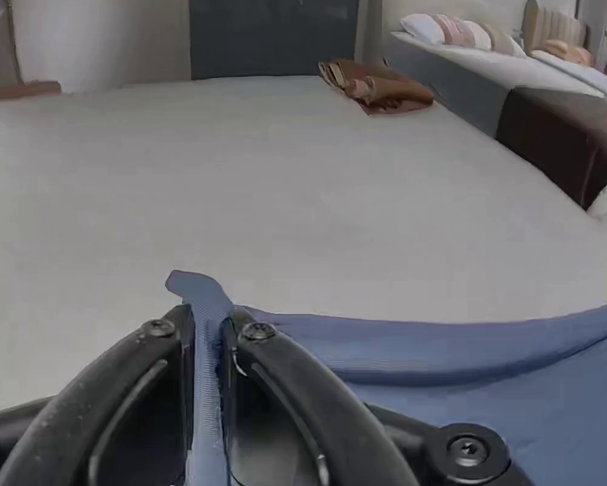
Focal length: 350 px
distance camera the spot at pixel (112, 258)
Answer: Maybe 420 mm.
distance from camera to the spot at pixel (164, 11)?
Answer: Roughly 1921 mm.
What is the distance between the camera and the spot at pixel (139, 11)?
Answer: The camera is 1842 mm from the spot at pixel (139, 11).
